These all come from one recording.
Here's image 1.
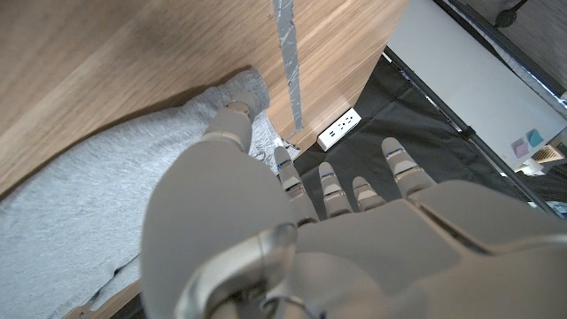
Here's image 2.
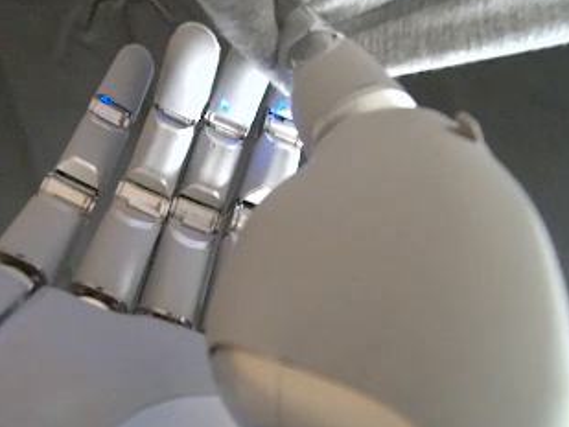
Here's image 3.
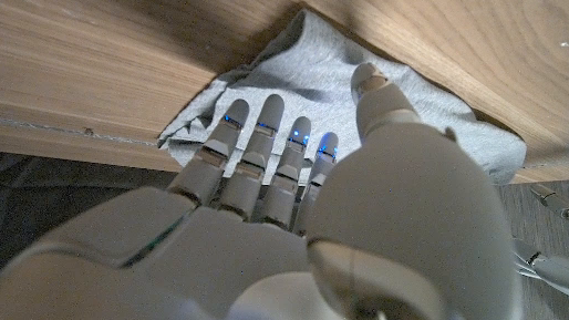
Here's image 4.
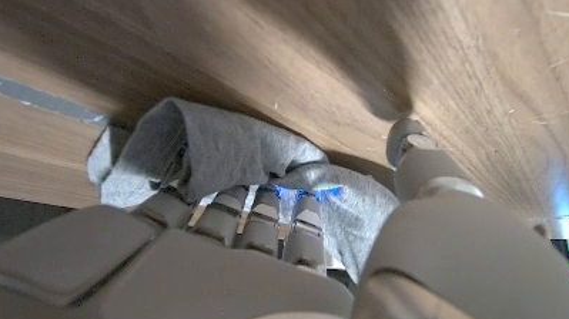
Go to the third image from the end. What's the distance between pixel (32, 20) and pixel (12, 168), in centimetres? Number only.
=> 10
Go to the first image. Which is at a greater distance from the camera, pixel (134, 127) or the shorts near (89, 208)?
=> shorts near (89, 208)
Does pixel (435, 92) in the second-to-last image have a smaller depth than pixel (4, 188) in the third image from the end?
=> Yes
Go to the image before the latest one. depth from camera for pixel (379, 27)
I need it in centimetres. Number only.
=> 13
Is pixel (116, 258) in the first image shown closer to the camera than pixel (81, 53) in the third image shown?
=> No
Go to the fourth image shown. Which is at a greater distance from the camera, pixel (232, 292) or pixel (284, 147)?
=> pixel (284, 147)
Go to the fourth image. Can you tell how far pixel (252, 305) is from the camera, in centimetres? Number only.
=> 6
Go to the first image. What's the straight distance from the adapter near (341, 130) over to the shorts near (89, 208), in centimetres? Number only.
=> 60
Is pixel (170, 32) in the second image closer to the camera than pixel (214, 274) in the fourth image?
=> No
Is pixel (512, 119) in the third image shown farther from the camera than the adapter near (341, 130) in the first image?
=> No
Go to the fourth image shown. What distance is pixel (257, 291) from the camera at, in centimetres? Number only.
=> 6
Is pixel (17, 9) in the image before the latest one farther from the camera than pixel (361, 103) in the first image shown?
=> No
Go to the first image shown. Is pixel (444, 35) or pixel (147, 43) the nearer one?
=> pixel (147, 43)
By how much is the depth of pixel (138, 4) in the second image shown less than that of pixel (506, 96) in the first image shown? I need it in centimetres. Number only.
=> 94
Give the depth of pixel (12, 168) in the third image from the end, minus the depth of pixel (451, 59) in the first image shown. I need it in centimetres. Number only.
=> -108
